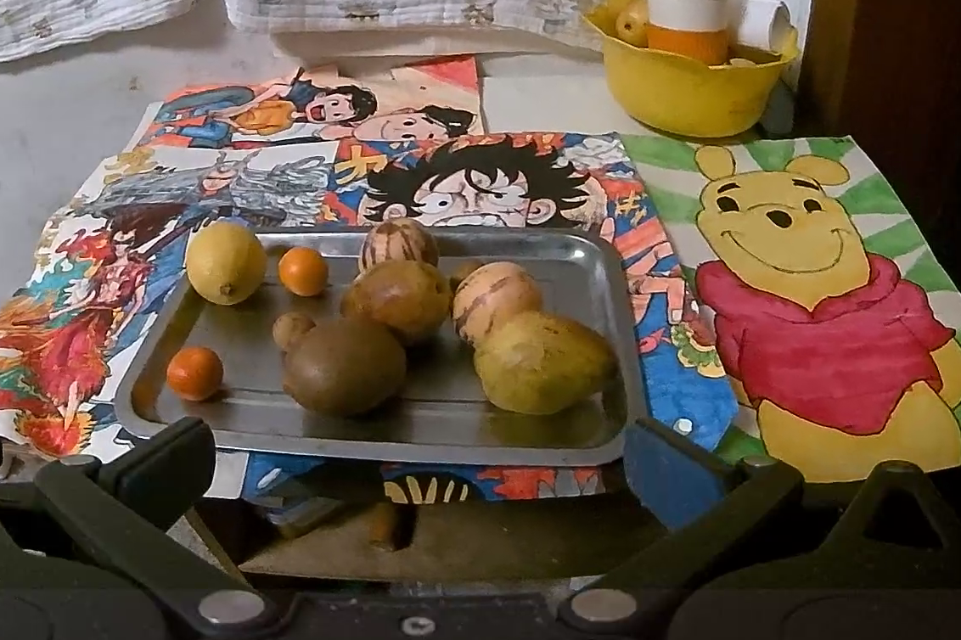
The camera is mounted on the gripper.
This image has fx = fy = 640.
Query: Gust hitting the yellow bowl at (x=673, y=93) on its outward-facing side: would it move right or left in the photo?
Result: left
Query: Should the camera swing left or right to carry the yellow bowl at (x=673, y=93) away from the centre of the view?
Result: left
